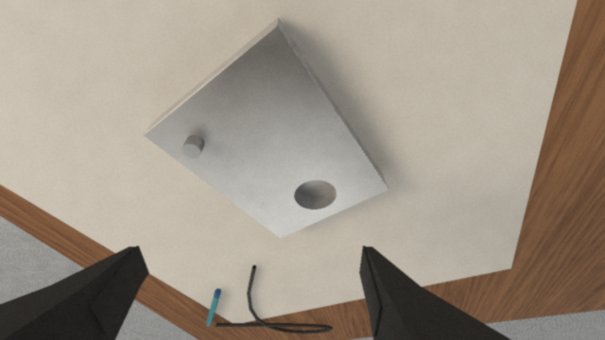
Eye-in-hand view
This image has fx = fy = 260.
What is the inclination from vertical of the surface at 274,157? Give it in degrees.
90
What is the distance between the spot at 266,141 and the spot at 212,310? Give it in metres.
0.296
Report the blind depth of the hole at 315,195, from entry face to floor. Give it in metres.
0.014
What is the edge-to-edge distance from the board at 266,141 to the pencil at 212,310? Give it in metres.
0.151
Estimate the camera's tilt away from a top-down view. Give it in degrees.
41
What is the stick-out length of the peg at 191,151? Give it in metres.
0.009
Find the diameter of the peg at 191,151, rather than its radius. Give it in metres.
0.011
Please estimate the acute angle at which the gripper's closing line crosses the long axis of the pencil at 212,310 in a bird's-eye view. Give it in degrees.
71
